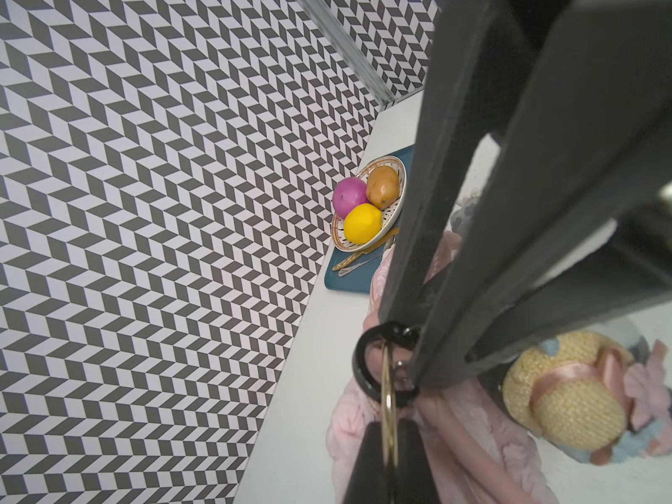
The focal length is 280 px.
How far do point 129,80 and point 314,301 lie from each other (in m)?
0.45

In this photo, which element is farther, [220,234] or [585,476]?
[220,234]

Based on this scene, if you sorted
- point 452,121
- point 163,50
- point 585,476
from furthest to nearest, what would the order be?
point 163,50, point 585,476, point 452,121

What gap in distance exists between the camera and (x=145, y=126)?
1.607 feet

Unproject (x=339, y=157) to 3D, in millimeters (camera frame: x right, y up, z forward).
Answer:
(15, 219, 712)

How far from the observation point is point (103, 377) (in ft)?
1.57

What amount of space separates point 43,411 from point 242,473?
1.109 feet

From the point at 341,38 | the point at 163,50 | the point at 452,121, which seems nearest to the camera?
the point at 452,121

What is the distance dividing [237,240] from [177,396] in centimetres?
28.7

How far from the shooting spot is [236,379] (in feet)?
1.95

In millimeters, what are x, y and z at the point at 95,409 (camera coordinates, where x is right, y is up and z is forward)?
(-373, -232, 474)

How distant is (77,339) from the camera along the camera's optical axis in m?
0.46

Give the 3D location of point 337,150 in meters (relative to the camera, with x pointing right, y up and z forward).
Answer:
(0.010, 0.233, 0.709)

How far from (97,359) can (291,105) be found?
0.55 m

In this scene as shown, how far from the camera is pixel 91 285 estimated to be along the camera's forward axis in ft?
1.53

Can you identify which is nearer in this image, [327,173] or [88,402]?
[88,402]

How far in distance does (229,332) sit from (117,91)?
1.346 ft

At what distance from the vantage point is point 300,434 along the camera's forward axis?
1.534 ft

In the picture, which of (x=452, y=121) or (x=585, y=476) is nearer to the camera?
(x=452, y=121)

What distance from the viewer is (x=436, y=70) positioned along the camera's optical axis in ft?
0.20

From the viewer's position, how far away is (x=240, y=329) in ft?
1.96

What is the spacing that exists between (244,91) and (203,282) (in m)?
0.35

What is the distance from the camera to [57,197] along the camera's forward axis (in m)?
0.44
